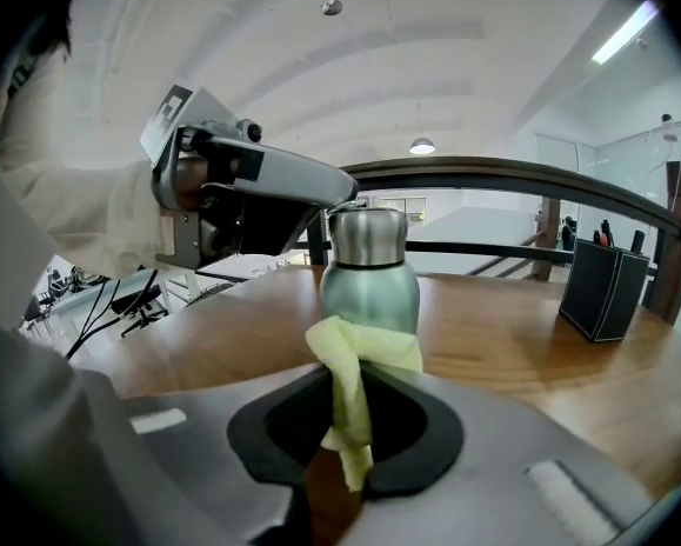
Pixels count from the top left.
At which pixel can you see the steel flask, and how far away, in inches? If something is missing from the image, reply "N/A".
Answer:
<369, 280>, 4.2 inches
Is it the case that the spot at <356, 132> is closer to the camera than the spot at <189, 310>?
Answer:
nope
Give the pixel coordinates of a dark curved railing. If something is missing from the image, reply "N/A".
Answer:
<502, 177>
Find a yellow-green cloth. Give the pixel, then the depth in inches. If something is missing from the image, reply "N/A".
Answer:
<355, 368>, 3.3 inches
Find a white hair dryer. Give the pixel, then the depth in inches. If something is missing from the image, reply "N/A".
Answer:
N/A
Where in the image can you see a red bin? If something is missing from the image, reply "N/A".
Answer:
N/A
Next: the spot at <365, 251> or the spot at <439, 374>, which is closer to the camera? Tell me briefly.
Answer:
The spot at <365, 251> is closest.
